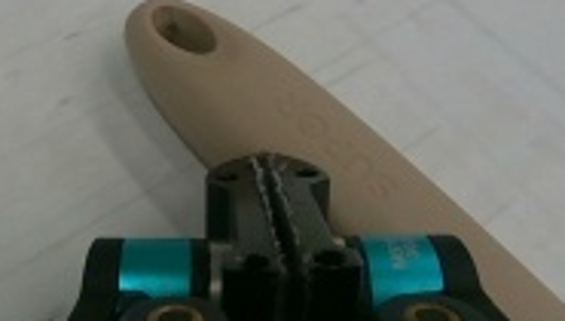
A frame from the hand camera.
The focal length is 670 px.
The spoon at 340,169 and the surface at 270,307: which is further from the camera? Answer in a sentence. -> It's the spoon at 340,169.
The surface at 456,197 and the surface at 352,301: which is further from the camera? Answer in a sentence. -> It's the surface at 456,197.
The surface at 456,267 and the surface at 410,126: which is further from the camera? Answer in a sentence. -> It's the surface at 410,126.
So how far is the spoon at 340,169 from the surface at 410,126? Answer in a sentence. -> The distance is about 0.043 m.
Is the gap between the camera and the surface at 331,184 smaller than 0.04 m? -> no
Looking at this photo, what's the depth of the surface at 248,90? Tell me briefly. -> Roughly 0.102 m.
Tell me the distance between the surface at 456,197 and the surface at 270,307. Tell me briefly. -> Somewhere around 0.067 m.
